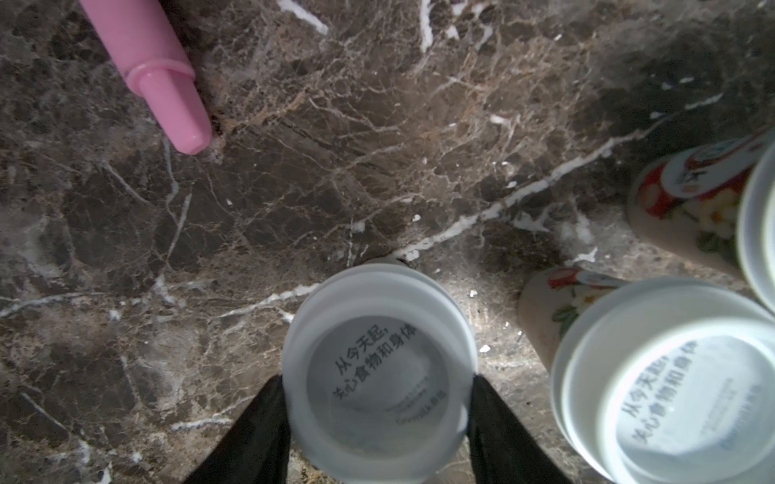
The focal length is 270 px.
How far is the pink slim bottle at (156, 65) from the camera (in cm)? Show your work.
True size ≈ 3.1 cm
Endpoints: (126, 83), (183, 51)
Apparent size = √((183 - 126)² + (83 - 51)²) = 65 px
Distance = focal length · true size / apparent size = 270 · 3.1 / 65 = 12.9 cm
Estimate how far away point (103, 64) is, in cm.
16.2
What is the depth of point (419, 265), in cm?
16.1
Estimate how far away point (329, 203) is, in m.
0.161
